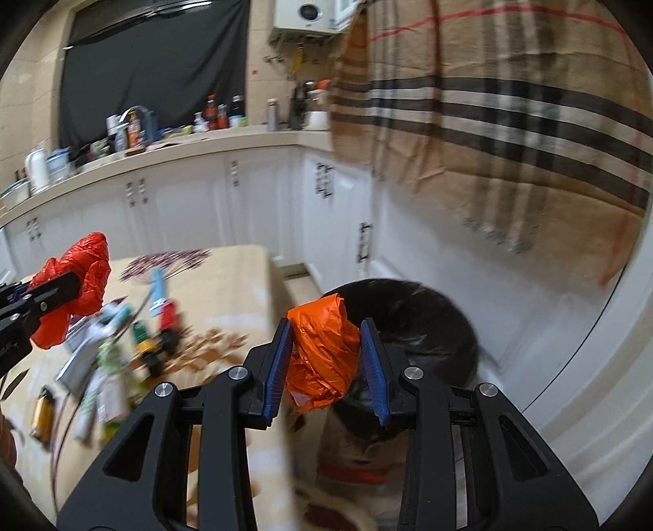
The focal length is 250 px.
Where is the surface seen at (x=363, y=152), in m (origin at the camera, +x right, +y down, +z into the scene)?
(0.081, -0.254, 0.536)

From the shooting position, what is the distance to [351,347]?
0.111 metres

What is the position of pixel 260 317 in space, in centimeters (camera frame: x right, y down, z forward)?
(-7.6, 6.0, 27.0)

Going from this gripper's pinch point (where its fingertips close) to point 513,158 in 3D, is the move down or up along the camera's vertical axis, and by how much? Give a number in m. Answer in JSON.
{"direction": "up", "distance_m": 0.158}

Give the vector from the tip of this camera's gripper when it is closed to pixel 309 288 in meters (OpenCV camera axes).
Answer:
(-0.100, 0.097, 1.189)

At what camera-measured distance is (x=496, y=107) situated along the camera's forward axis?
0.208 metres

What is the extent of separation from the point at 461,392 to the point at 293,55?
1.800 m

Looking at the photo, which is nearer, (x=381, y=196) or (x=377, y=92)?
(x=377, y=92)

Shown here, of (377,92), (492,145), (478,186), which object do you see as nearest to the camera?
(492,145)

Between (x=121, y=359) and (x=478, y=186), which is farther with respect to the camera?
(x=478, y=186)

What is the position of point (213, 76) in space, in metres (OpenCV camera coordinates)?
(-0.739, -1.204, 1.166)

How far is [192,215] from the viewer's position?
1.032 m

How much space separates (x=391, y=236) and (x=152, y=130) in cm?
152.3

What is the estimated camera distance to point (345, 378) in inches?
4.21

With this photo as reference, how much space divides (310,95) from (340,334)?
4.682 feet

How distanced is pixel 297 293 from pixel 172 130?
1.296m

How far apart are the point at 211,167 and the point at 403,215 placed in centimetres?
86.4

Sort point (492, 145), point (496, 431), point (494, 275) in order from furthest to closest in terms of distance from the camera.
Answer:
point (494, 275), point (492, 145), point (496, 431)

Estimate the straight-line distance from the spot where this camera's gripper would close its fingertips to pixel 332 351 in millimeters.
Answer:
23

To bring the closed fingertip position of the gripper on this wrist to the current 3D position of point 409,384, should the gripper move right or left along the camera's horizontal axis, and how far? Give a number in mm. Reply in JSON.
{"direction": "right", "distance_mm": 24}

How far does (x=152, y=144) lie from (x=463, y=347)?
1.718 m

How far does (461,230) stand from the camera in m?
0.378

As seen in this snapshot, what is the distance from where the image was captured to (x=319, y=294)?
1.257 m

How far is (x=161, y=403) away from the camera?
0.053 metres

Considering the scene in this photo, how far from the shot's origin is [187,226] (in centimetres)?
104.5

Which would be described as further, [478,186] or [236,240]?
[236,240]

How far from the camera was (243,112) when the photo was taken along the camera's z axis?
1.364 meters
